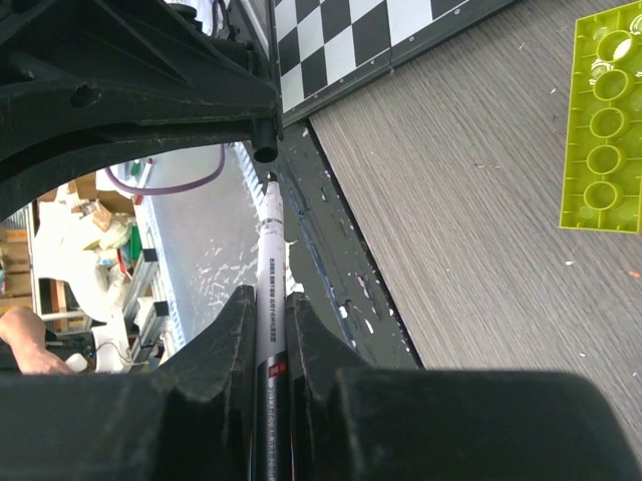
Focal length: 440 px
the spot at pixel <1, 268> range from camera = 333.9 centimetres
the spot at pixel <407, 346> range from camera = 34.1 centimetres
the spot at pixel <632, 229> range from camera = 19.9 centimetres
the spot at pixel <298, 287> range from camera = 44.7 centimetres
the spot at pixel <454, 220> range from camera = 30.4 centimetres
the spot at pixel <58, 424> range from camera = 3.0 centimetres
